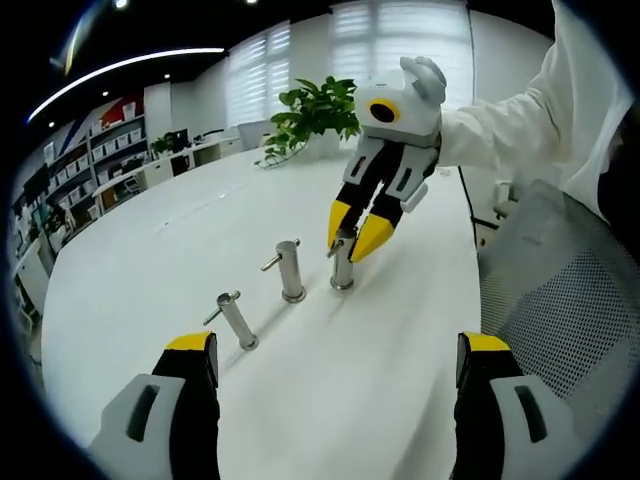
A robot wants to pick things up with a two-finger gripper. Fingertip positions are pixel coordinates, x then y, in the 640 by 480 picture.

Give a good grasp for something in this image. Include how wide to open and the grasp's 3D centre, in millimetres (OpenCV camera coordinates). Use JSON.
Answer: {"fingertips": [[227, 362], [246, 294]], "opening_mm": 71, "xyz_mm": [-79, 67, 152]}

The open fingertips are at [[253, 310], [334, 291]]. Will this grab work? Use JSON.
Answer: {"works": false, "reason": "misses"}

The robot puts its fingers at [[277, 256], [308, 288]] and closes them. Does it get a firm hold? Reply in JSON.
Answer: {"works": true}

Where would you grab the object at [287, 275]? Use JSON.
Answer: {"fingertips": [[247, 284], [318, 265]]}

